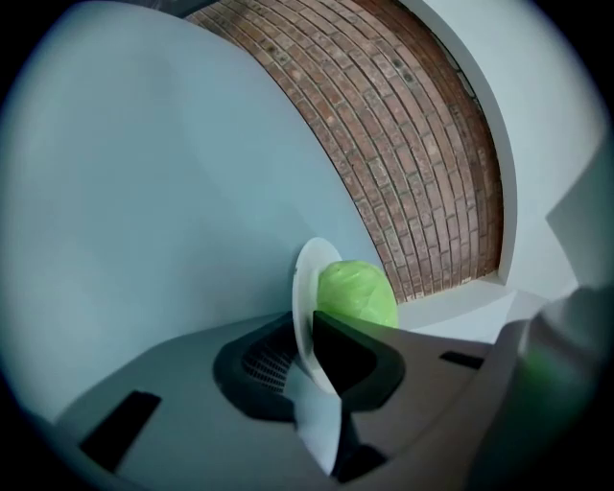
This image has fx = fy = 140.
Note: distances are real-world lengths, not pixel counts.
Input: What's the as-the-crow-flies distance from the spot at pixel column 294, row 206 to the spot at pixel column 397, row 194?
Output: approximately 0.524 meters
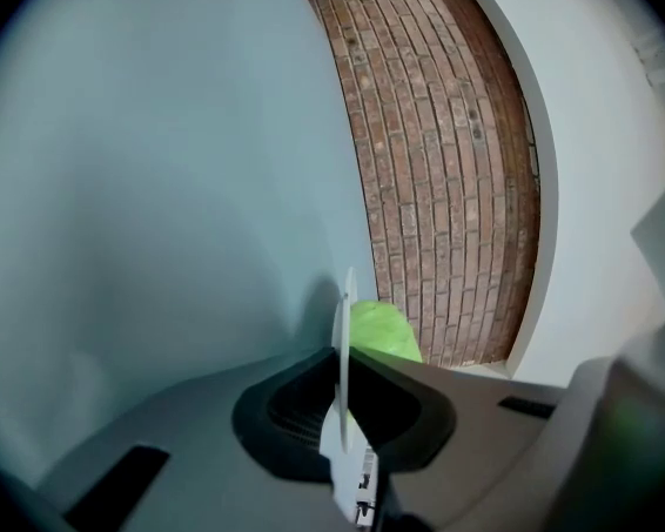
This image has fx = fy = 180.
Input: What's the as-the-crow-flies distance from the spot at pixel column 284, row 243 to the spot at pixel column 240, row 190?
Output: approximately 0.050 meters
